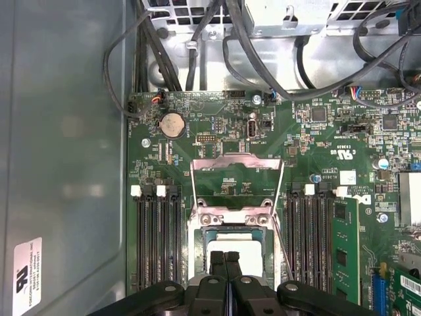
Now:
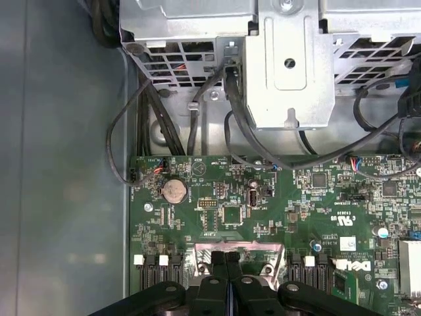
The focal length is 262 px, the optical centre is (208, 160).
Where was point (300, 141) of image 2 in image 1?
[299, 79]
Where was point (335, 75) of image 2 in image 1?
[334, 4]
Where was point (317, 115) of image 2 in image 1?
[316, 12]
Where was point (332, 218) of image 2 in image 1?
[332, 152]
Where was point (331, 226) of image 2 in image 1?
[331, 160]
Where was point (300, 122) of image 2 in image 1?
[299, 19]
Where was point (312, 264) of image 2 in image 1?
[312, 193]
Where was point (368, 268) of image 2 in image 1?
[368, 202]
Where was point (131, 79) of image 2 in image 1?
[129, 16]
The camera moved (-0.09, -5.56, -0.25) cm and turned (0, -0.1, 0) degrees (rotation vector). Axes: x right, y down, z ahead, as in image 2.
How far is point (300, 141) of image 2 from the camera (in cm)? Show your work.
Same point in image 1: (299, 79)
Lens distortion: small
With the camera's turn undone = (299, 79) rotated by (0, 0.1, 0) degrees = (300, 79)
Shift in y = 79 − 141 = -62 px
Pixels from centre = 79 − 160 = -81 px
Depth = (focal length × move down − pixels from centre × move ahead) / shift = (262 × (-5.56) − (-81) × (-0.25)) / (-62) = (-1456.72 − 20.25) / (-62) = -1476.97 / (-62) = 23.8 cm
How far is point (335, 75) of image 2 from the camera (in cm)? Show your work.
Same point in image 1: (334, 4)
Lens distortion: small
With the camera's turn undone = (334, 4) rotated by (0, 0.1, 0) degrees = (335, 4)
Shift in y = 4 − 75 = -71 px
Pixels from centre = 4 − 160 = -156 px
Depth = (focal length × move down − pixels from centre × move ahead) / shift = (262 × (-5.56) − (-156) × (-0.25)) / (-71) = (-1456.72 − 39) / (-71) = -1495.72 / (-71) = 21.1 cm
